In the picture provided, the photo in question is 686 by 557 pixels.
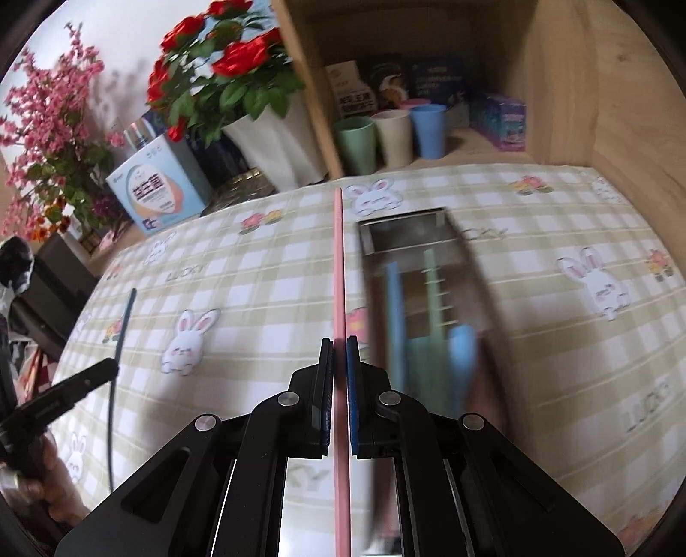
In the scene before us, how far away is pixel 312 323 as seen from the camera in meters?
0.25

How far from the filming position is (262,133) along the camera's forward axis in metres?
0.38

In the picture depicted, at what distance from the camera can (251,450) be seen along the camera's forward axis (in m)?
0.06

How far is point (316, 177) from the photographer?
1.558ft

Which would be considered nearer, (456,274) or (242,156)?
(456,274)

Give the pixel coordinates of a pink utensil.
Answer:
[339, 257]

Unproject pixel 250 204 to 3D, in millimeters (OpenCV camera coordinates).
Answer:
(-166, -152, 466)

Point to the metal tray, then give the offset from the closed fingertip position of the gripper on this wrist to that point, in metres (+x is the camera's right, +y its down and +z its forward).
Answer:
(429, 223), offset (0.094, -0.100, 0.131)

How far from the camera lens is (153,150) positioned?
450mm

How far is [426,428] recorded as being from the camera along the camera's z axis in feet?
0.21

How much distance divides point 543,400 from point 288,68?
1.626 feet

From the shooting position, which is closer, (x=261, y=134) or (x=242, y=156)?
(x=261, y=134)

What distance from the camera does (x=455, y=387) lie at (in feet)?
0.49

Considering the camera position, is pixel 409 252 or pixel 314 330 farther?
pixel 409 252

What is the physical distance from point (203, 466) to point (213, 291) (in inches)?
12.02

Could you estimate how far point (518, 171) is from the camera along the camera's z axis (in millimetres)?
339

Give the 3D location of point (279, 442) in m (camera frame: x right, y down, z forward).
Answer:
(-0.016, 0.043, 0.062)

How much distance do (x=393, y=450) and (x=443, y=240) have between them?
243 millimetres

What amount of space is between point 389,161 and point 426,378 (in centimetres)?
42.2
